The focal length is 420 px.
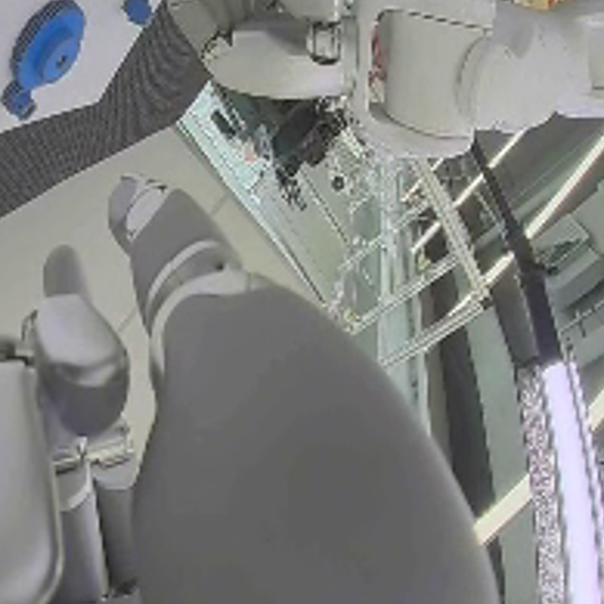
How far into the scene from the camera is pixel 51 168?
1.394 feet

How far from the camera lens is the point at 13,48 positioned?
0.214 meters

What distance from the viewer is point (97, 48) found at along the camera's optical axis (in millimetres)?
319

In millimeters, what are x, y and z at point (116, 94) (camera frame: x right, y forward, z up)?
(-209, 442, 204)

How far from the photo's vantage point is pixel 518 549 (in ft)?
7.032

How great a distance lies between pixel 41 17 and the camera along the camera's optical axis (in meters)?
0.213

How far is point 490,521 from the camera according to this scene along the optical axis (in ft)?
5.118

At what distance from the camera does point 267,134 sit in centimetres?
195.0

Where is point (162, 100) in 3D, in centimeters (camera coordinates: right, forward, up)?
(-21.0, 61.9, 26.3)

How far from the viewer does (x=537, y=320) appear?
2.341 ft

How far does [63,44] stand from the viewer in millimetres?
235
